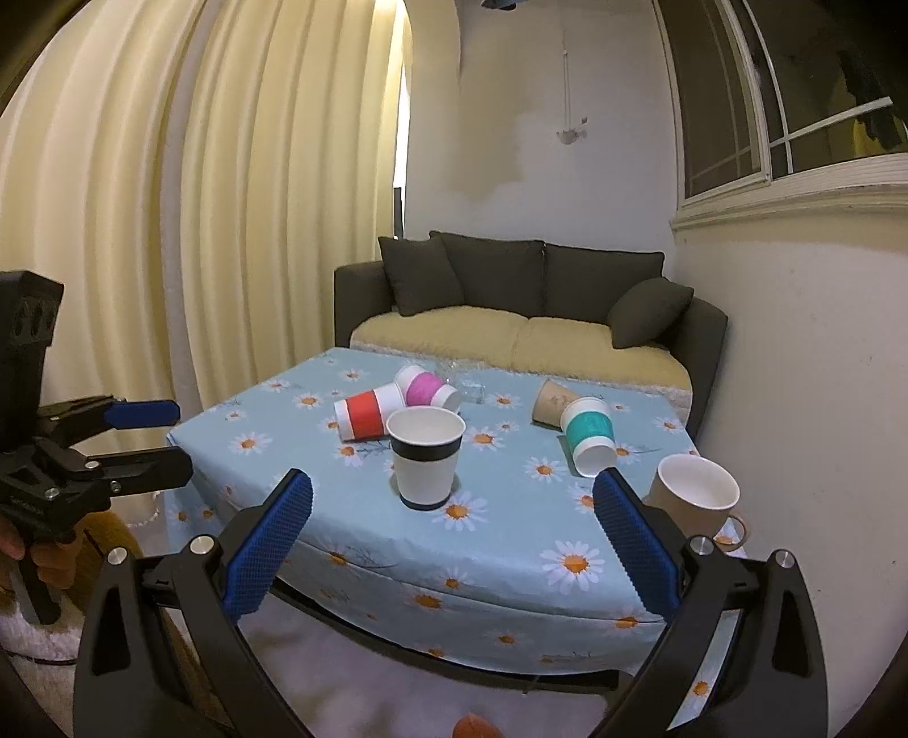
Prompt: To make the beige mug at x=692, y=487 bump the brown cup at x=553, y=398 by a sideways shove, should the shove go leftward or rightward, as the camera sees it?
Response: leftward

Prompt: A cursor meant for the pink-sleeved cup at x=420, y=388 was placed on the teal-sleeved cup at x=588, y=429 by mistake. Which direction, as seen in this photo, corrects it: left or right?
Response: left

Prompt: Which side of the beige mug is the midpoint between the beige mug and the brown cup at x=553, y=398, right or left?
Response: left

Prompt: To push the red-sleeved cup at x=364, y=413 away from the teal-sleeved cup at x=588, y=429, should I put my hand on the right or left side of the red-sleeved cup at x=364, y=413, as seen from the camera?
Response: right

